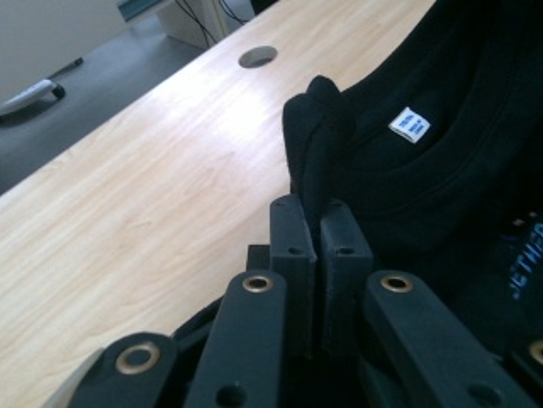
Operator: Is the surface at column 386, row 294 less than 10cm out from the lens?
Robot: yes
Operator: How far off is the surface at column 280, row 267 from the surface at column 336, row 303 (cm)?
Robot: Somewhere around 1.5cm.
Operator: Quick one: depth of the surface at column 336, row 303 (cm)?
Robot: Close to 8.2cm.
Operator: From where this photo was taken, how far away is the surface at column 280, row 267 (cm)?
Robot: 8.2cm from the camera.
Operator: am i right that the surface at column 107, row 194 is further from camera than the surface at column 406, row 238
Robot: yes
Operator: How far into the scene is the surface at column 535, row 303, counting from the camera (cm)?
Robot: Close to 20.3cm.
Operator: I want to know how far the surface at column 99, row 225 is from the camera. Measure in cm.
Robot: It's roughly 32.9cm from the lens.
